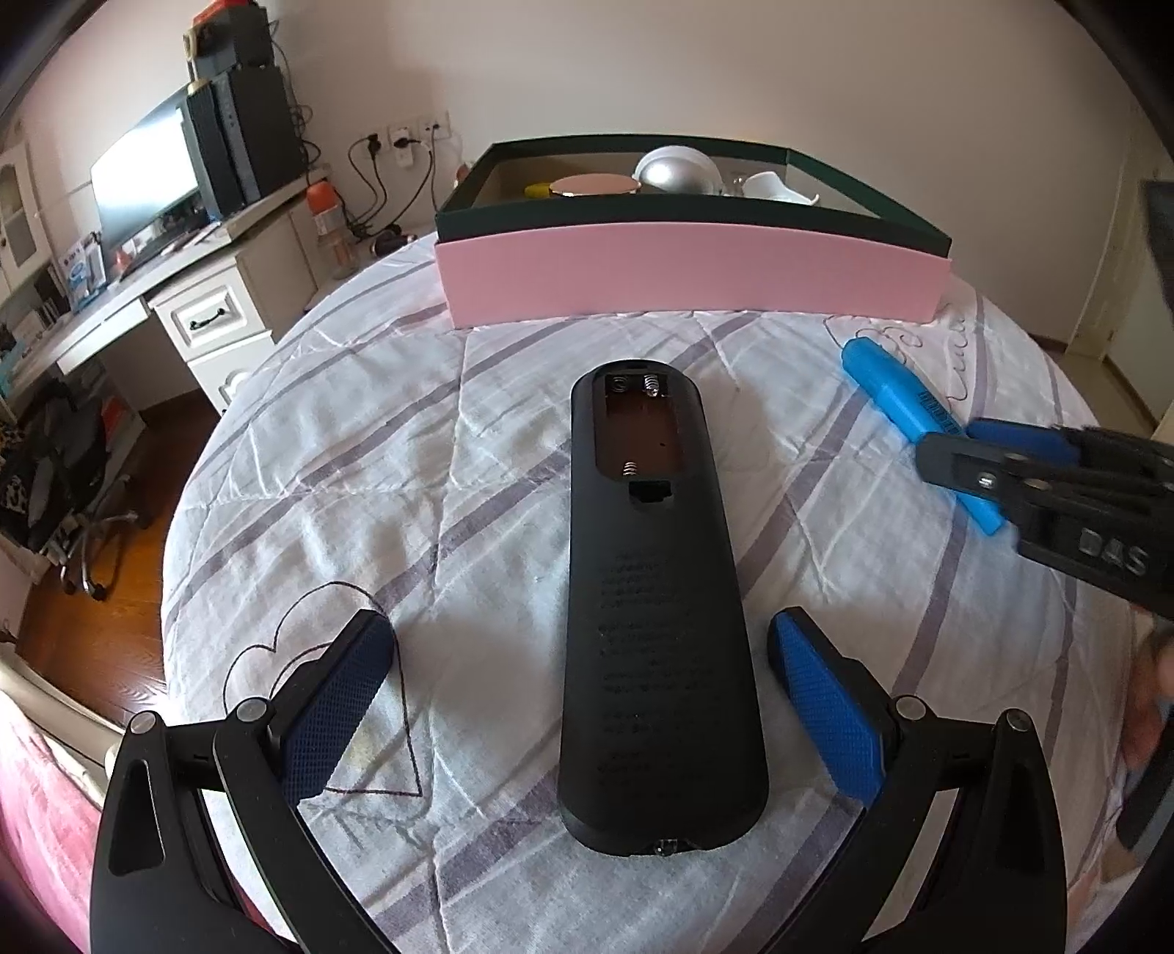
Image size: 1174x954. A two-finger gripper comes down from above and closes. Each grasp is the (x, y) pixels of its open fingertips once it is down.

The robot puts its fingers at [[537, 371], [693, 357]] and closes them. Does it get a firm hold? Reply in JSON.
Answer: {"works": false, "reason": "misses"}

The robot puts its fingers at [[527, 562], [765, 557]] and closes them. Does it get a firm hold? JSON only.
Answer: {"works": true}

